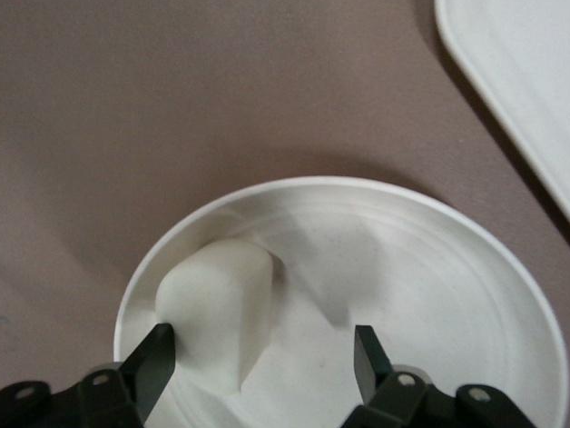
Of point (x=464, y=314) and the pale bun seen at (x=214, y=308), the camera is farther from point (x=464, y=314).
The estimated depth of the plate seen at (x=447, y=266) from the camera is 0.16 m.
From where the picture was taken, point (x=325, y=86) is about 0.15 m away.
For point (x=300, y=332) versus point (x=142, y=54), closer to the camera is point (x=142, y=54).
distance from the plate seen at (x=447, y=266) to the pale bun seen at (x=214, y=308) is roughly 0.10 m
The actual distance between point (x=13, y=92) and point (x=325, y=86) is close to 0.15 m.
